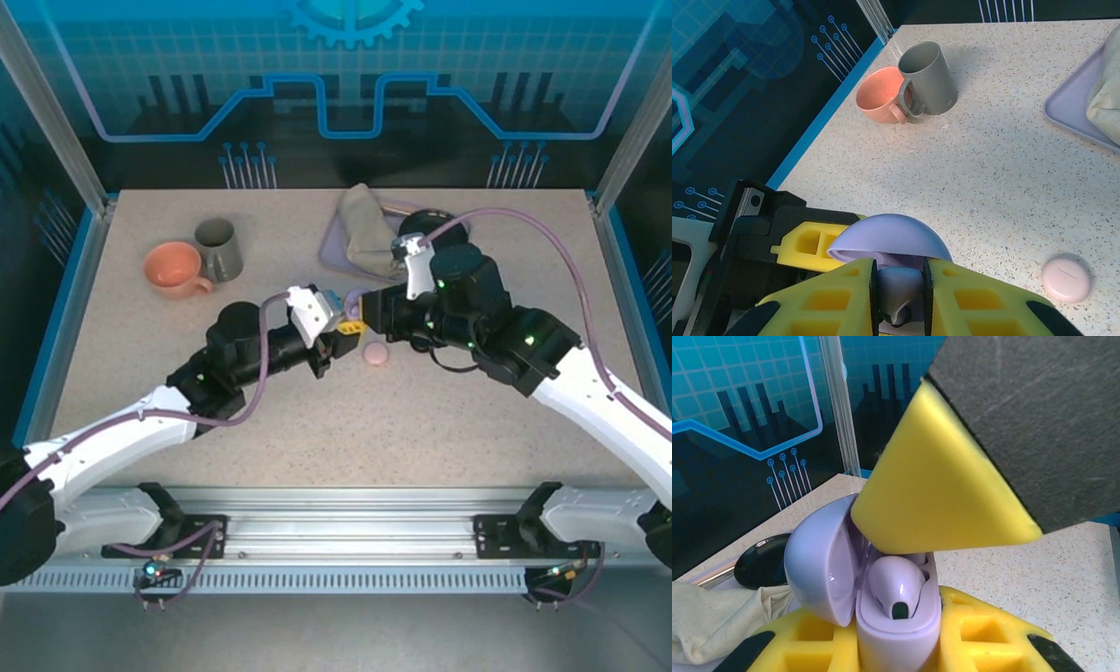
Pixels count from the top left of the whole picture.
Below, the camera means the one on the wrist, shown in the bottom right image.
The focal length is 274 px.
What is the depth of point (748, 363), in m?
0.56
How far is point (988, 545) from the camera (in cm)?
5.4
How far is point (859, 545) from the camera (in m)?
0.07
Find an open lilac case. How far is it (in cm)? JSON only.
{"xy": [822, 563], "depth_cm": 5.7}
